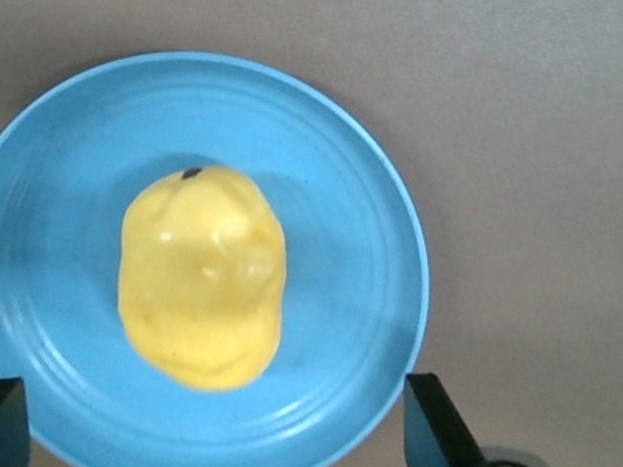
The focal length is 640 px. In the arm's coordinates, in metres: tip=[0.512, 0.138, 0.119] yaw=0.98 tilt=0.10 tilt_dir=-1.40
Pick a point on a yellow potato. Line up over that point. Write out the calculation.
Yellow potato: at (199, 275)
Where the gripper would land: (240, 290)
Gap right in the image ≈ -0.015 m
Gap up in the image ≈ 0.006 m
Image right, in the arm's axes = (cos(yaw), sin(yaw)) = (cos(0.98), sin(0.98)) = (0.557, 0.830)
Image up, in the arm's axes = (-sin(yaw), cos(yaw)) = (-0.830, 0.557)
Move = gap right * image right + gap up * image up = -0.015 * (0.557, 0.830) + 0.006 * (-0.830, 0.557) = (-0.013, -0.009) m
Goal = tip + move = (0.512, 0.138) + (-0.013, -0.009) = (0.499, 0.129) m
Length of the move = sqrt((-0.013)^2 + (-0.009)^2) = 0.016 m
Lined up before moving (within 0.02 m)? 0.016 < 0.02, so yes
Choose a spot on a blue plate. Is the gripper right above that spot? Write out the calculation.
Blue plate: at (24, 255)
Where the gripper would land: (240, 290)
Gap right in the image ≈ -0.098 m
Gap up in the image ≈ -0.002 m
Image right, in the arm's axes = (cos(yaw), sin(yaw)) = (cos(0.98), sin(0.98)) = (0.557, 0.830)
Image up, in the arm's axes = (-sin(yaw), cos(yaw)) = (-0.830, 0.557)
Move = gap right * image right + gap up * image up = -0.098 * (0.557, 0.830) + (-0.002) * (-0.830, 0.557) = (-0.053, -0.082) m
Goal = tip + move = (0.512, 0.138) + (-0.053, -0.082) = (0.459, 0.056) m
Length of the move = sqrt((-0.053)^2 + (-0.082)^2) = 0.098 m
Lined up (within 0.02 m)? 0.098 >= 0.02, so no
